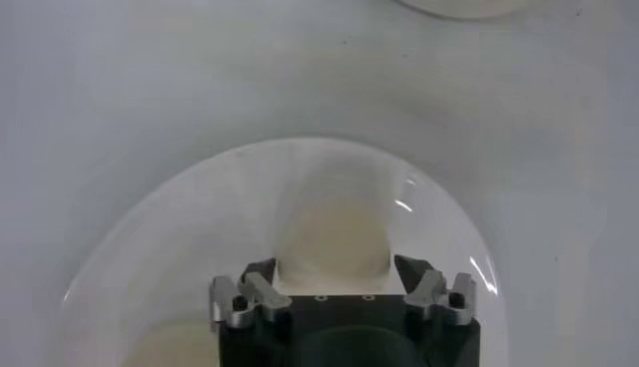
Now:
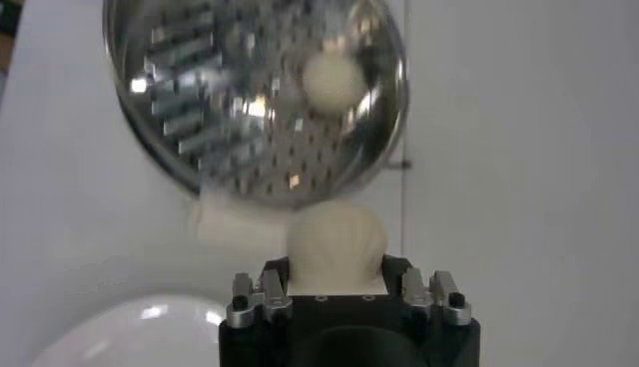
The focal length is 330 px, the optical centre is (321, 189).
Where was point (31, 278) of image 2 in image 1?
[97, 95]
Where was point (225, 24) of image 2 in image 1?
out of view
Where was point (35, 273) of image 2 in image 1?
[102, 87]
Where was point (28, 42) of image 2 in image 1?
out of view
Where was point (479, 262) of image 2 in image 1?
out of view
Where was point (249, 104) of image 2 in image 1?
out of view
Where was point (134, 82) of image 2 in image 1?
out of view
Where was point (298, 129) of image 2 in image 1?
out of view
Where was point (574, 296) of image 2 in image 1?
out of view
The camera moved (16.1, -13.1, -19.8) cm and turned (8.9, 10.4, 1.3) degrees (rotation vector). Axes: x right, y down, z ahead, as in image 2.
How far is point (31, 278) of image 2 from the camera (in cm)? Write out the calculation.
Match in image 1: (97, 95)
Lens distortion: small
Without the rotation = (97, 95) rotated by (-8.9, -10.4, -1.3) degrees = (4, 145)
Shift in y = 145 - 278 = -133 px
Pixels from centre = 145 - 189 = -44 px
Depth = (focal length * move down - pixels from centre * move ahead) / shift = (330 * (-13.1) - (-44) * (-19.8)) / (-133) = (-4323 - 871.2) / (-133) = -5194.2 / (-133) = 39.1 cm
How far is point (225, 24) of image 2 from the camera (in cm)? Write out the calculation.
Match in image 1: out of view, so can't triangulate
Depth: about 36.5 cm
